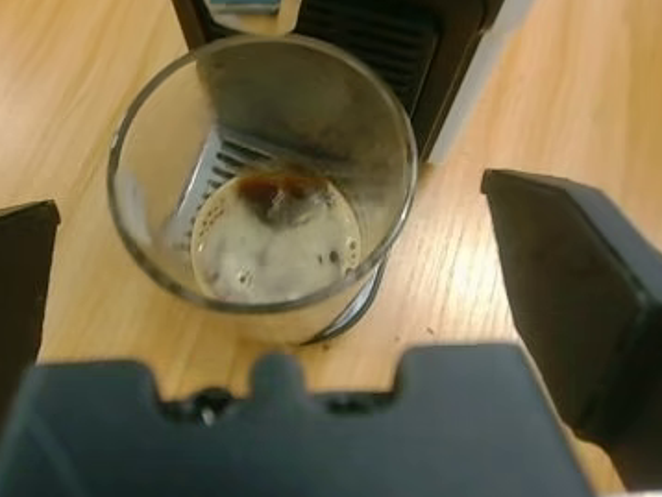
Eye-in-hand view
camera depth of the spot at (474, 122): 10.1 inches
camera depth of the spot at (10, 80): 9.9 inches
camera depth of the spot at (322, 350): 8.7 inches
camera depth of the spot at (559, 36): 10.7 inches
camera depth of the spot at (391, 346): 8.8 inches
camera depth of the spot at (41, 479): 1.8 inches
